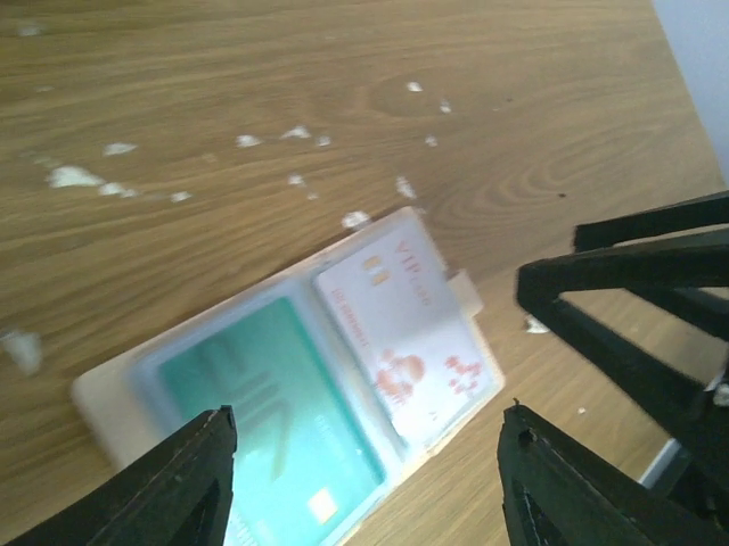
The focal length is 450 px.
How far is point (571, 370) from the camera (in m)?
0.26
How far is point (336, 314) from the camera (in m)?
0.18
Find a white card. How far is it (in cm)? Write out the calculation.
Position in the image: (388, 296)
Edge pixels: (365, 248), (457, 416)
Apparent size = √((457 − 365)² + (416 − 248)²) = 192 px
Actual size ≈ 8.7 cm
Distance from the camera = focal length × actual size / apparent size = 450 × 8.7 / 192 = 20.4 cm
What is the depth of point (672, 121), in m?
0.40
